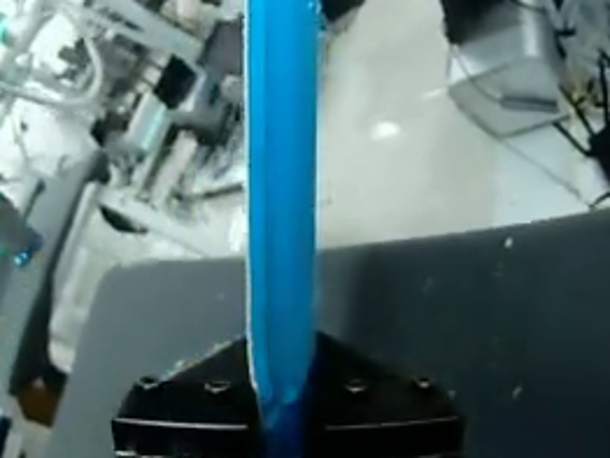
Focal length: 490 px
I'd like the distance from the camera to the insole at (x=280, y=196). Report lengths in inches. Format: JSON
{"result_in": 3.0}
Which one's nearer, the point at (x=43, y=61) or the point at (x=490, y=426)? Format: JSON
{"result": "point at (x=490, y=426)"}
Could you estimate how far the point at (x=408, y=147) is from the camera (inches)? Format: JSON
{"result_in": 55.6}
